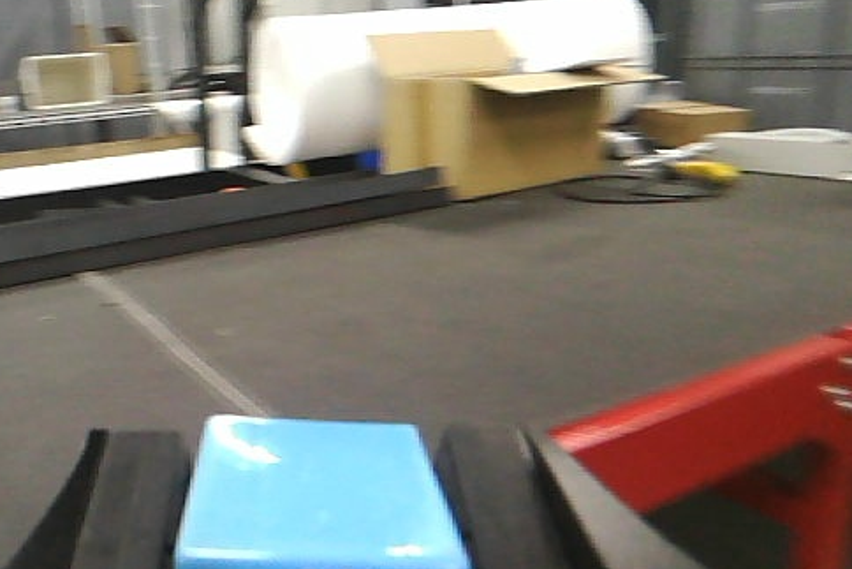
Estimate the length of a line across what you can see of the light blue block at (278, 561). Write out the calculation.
True size: about 2.9 cm
Opposite edges: (175, 561), (470, 561)
Size in the image = 470 - 175 = 295 px
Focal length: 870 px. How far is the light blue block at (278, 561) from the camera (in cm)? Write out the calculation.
Distance from the camera = focal length * true size / size in the image = 870 * 2.9 / 295 = 8.6 cm
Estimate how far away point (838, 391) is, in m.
0.82
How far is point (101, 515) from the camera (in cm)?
9.6
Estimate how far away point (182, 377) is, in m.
0.97
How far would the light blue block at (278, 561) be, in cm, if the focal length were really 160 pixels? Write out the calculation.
Distance from the camera = focal length * true size / size in the image = 160 * 2.9 / 295 = 1.6 cm
